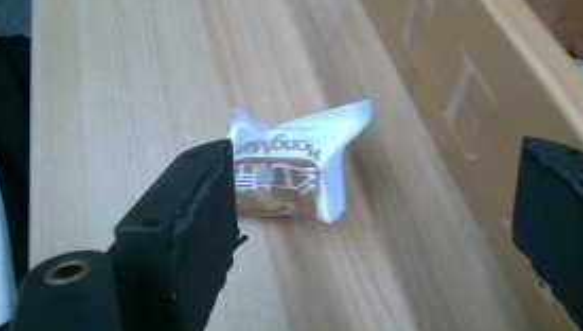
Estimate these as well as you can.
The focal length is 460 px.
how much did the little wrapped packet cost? i can't tell its price from the photo.
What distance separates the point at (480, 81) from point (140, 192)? About 5.3 inches.
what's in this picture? a small white and brown wrapped packet lies on a pale wooden surface between two black gripper fingers, with a wooden panel along the right side.
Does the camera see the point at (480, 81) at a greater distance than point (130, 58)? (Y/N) N.
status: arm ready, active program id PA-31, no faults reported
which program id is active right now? PA-31
